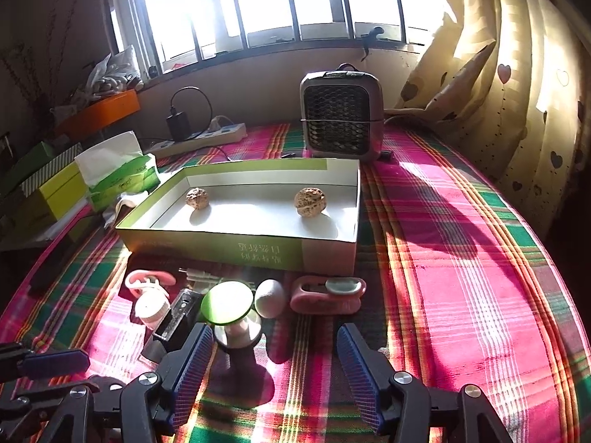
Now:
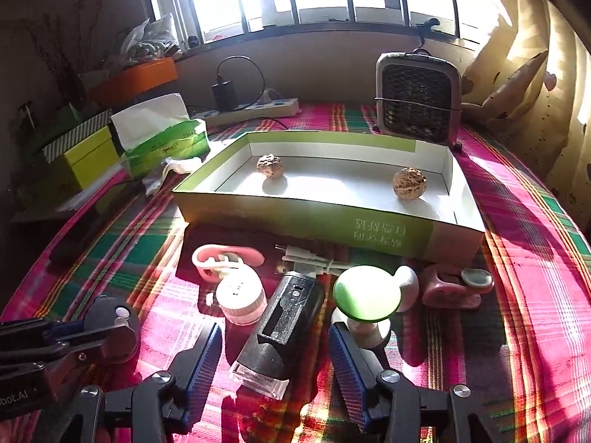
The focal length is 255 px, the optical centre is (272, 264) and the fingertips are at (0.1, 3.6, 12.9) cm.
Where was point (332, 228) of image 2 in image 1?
[225, 251]
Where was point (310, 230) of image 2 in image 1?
[211, 254]
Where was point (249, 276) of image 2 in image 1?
[158, 293]
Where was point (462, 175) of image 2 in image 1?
[371, 186]
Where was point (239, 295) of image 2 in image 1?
[148, 307]
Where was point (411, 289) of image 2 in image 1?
[273, 299]
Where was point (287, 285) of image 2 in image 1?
[179, 299]
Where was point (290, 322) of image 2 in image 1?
[174, 326]
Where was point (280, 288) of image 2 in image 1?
[174, 301]
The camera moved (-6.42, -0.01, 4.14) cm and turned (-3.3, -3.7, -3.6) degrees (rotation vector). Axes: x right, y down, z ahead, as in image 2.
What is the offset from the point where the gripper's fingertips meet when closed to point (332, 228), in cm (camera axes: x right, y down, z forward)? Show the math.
Same point in image 1: (225, 251)
Lens distortion: small
Corrected for the turn = (225, 251) rotated by (3.3, 3.7, 3.6) degrees = (243, 234)
Parallax in x = 243 − 332 = -89 px
Pixels from centre = 243 − 272 = -29 px
Depth = (focal length × move right − pixels from centre × move ahead) ÷ parallax = (255 × (-6.42) − (-29) × 4.14) ÷ (-89) = (-1637.1 − (-120.06)) ÷ (-89) = -1517.04 ÷ (-89) = 17.0 cm
Right of the camera = (x − centre x) × depth ÷ focal length = (332 − 272) × 17.0 ÷ 255 = 4.0 cm
Down from the camera = (y − centre y) × depth ÷ focal length = (228 − 264) × 17.0 ÷ 255 = -2.4 cm
From the fingertips = (right, down, depth) − fingertips = (4.0, -2.4, 17.0) − (0.1, 3.6, 12.9) = (3.9, -6.0, 4.1) cm
Between the fingers? no
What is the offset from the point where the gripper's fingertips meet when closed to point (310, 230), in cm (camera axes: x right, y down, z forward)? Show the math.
Same point in image 1: (211, 254)
Lens distortion: small
Corrected for the turn = (211, 254) rotated by (3.3, 3.7, 3.6) degrees = (229, 236)
Parallax in x = 229 − 310 = -81 px
Pixels from centre = 229 − 272 = -43 px
Depth = (focal length × move right − pixels from centre × move ahead) ÷ parallax = (255 × (-6.42) − (-43) × 4.14) ÷ (-81) = (-1637.1 − (-178.02)) ÷ (-81) = -1459.08 ÷ (-81) = 18.0 cm
Right of the camera = (x − centre x) × depth ÷ focal length = (310 − 272) × 18.0 ÷ 255 = 2.7 cm
Down from the camera = (y − centre y) × depth ÷ focal length = (230 − 264) × 18.0 ÷ 255 = -2.4 cm
From the fingertips = (right, down, depth) − fingertips = (2.7, -2.4, 18.0) − (0.1, 3.6, 12.9) = (2.6, -6.0, 5.1) cm
Between the fingers? no
